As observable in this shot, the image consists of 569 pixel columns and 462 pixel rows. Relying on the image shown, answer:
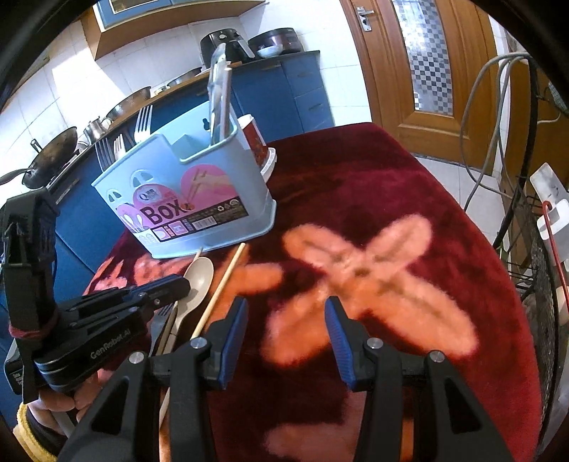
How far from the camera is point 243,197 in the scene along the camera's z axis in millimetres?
199

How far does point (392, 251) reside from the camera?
0.164 metres

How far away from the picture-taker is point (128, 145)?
51.1 centimetres

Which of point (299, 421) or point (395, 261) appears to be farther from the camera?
point (395, 261)

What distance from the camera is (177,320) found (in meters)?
0.170

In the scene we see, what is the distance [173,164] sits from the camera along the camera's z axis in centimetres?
16.4

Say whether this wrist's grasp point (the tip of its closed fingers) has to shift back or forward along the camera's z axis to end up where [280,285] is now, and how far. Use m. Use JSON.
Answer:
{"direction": "forward", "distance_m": 0.041}

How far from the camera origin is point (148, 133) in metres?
0.194

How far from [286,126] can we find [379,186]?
1011 millimetres

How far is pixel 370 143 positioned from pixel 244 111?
2.434 feet

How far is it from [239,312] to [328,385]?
0.217 feet

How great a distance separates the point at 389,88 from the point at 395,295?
141.7 cm

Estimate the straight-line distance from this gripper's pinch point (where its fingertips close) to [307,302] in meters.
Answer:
0.027

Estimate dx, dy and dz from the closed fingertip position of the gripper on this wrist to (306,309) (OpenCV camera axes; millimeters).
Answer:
(13, 7, 19)

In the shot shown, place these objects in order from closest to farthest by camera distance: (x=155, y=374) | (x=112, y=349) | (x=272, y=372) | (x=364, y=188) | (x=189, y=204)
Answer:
(x=155, y=374) → (x=112, y=349) → (x=272, y=372) → (x=189, y=204) → (x=364, y=188)

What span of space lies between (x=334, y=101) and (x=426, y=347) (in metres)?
1.605

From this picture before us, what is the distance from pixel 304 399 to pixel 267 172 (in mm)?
285

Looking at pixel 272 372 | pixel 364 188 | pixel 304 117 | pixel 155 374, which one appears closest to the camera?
pixel 155 374

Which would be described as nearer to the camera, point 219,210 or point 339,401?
point 339,401

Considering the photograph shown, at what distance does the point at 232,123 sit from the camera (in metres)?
0.175

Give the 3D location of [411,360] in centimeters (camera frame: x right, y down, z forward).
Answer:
(5.1, 4.6, 6.8)

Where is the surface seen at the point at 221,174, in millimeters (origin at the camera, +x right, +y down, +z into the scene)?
(-56, -63, 178)

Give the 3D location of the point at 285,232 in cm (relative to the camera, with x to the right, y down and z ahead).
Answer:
(0.0, -1.4, 21.9)

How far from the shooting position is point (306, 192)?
258 millimetres

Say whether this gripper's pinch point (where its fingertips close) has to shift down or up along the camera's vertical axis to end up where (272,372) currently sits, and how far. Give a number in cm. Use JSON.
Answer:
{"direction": "down", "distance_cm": 4.2}

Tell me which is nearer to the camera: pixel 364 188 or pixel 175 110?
pixel 364 188

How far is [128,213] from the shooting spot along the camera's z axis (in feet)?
0.677
